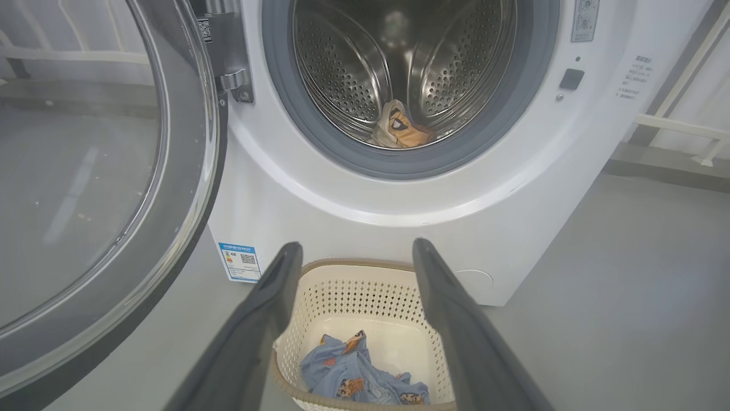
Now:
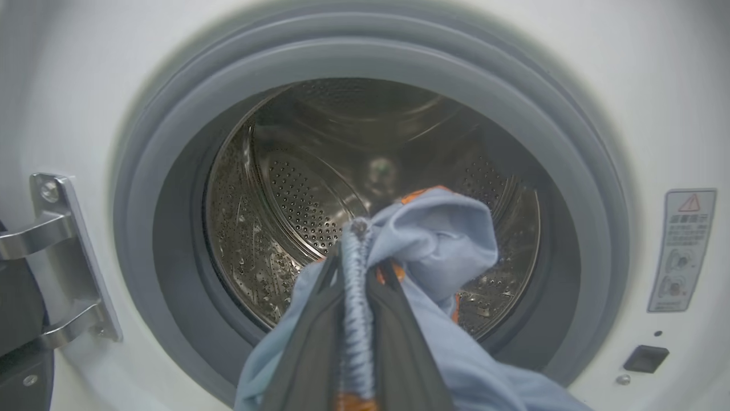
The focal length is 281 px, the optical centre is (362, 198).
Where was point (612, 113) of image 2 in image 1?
out of view
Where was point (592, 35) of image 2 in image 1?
out of view
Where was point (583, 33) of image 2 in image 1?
out of view
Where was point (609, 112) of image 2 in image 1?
out of view
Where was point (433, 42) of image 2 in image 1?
out of view
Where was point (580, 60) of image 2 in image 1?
out of view
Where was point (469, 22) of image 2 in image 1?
out of view
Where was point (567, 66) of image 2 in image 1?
out of view
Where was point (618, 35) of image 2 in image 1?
out of view
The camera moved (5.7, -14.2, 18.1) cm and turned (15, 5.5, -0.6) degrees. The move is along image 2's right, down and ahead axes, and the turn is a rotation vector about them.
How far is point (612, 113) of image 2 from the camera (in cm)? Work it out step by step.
Match in image 1: out of view, so can't triangulate
Estimated depth ≈ 12.3 cm
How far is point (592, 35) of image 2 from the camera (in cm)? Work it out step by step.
Match in image 1: out of view, so can't triangulate
Estimated depth ≈ 10.9 cm
